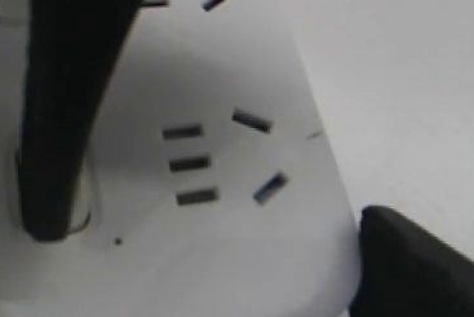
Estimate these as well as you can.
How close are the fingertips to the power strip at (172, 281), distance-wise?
0.015 m from the fingertips.

